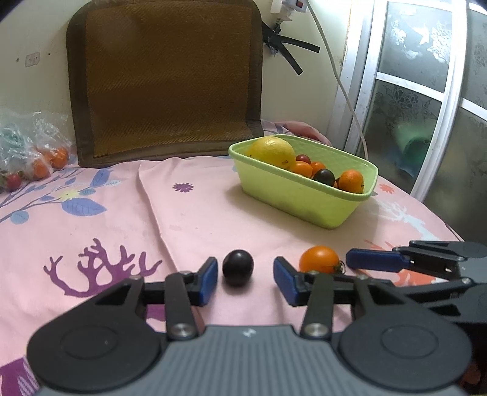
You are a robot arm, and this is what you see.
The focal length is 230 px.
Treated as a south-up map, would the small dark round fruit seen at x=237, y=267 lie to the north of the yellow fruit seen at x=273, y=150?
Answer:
yes
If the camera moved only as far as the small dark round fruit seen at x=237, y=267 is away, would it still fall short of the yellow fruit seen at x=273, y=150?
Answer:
yes
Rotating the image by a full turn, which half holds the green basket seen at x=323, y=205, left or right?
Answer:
right
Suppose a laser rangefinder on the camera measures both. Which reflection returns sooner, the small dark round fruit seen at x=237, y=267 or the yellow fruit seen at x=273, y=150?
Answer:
the small dark round fruit
